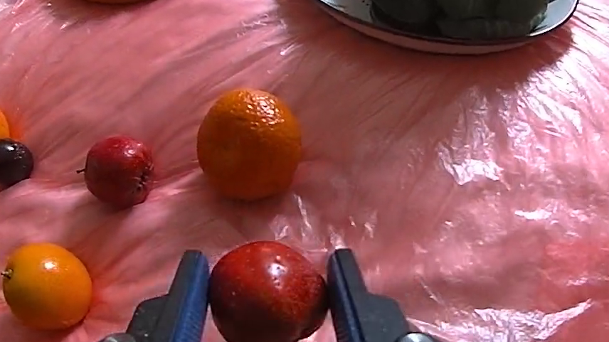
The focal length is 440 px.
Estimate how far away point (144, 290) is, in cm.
16.2
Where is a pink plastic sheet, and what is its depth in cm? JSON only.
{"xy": [458, 169], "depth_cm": 16.0}
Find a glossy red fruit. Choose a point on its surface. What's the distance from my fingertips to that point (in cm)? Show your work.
Where the fingertips would meet: at (270, 268), depth ≈ 12.9 cm
Glossy red fruit: at (267, 298), depth ≈ 10.6 cm
Ahead = object depth - fingertip depth = 10.6 - 12.9 = -2.3 cm
Right of the fingertips ≈ -0.1 cm
Down from the fingertips ≈ 0.1 cm
Straight-line distance = sqrt(ahead^2 + right^2 + down^2) = sqrt((-2.3)^2 + (-0.1)^2 + 0.1^2) = 2.3 cm
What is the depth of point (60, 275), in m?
0.153
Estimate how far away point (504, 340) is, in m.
0.116
